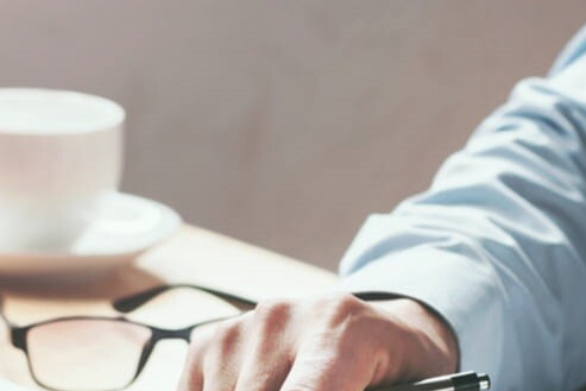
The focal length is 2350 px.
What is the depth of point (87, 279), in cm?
114.9
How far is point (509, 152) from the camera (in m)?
1.074
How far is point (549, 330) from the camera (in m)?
1.003
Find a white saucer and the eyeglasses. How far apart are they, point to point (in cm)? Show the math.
White saucer: pixel (76, 258), depth ≈ 112.9 cm
Eyeglasses: pixel (98, 344), depth ≈ 104.5 cm
Offset in the image plane ≈ 4.8 cm
Depth offset = 112.9 - 104.5 = 8.4 cm
Total distance = √(offset in the image plane² + depth offset²) = √(4.8² + 8.4²) = 9.7 cm
